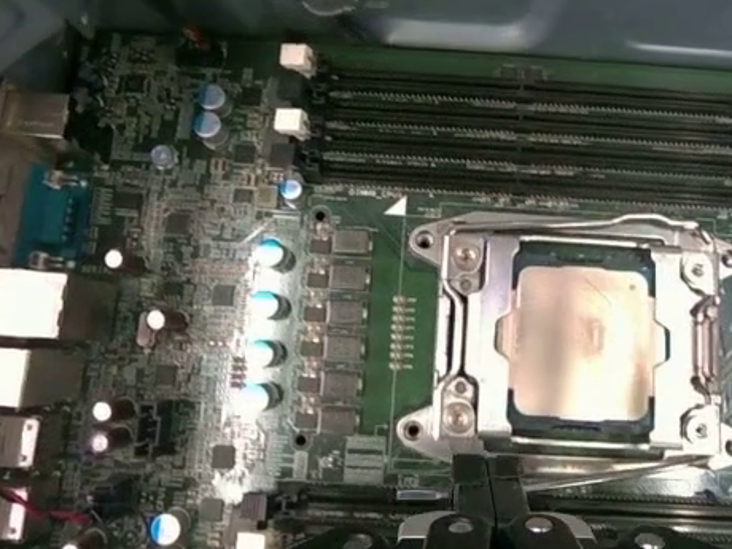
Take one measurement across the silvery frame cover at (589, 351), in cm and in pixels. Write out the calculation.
Physical span ~ 8.2 cm
Opposite edges: (436, 350), (717, 352)
Span in pixels = sqrt((717 - 436)**2 + (352 - 350)**2) = 281 px
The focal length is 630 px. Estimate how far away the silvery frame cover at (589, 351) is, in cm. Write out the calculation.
Depth = focal length * physical span / span in pixels = 630 * 8.2 / 281 = 18.4 cm
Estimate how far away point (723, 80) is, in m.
0.203
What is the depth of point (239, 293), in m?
0.188
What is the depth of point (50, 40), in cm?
18.5
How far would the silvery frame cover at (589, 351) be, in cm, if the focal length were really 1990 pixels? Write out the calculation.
Depth = focal length * physical span / span in pixels = 1990 * 8.2 / 281 = 58.1 cm
